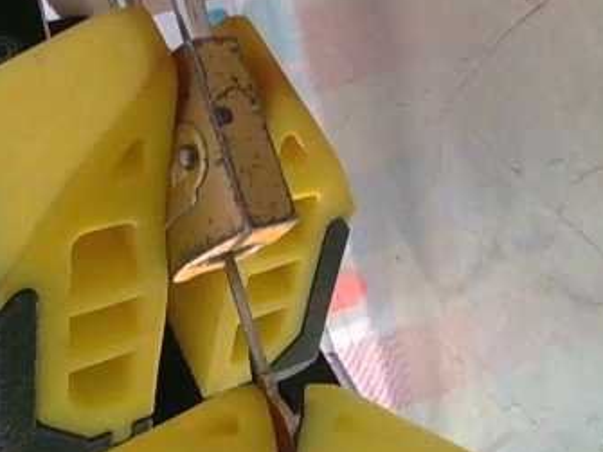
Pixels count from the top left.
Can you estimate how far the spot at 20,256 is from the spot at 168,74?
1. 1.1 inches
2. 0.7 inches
1. 1.1 inches
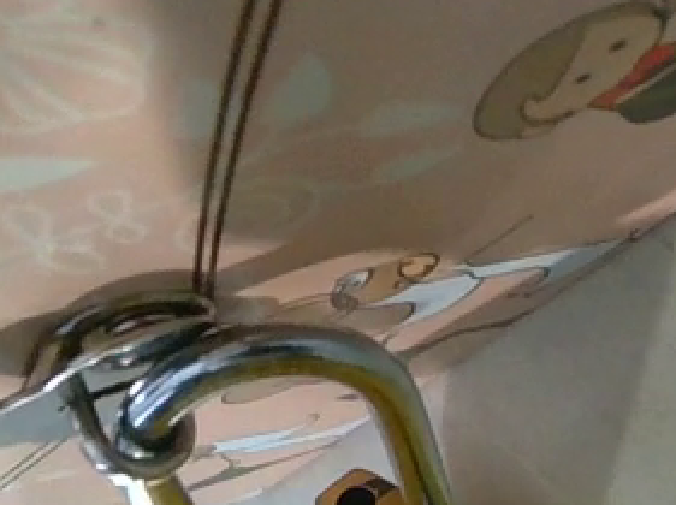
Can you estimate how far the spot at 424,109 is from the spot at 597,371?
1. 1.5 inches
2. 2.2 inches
2. 2.2 inches
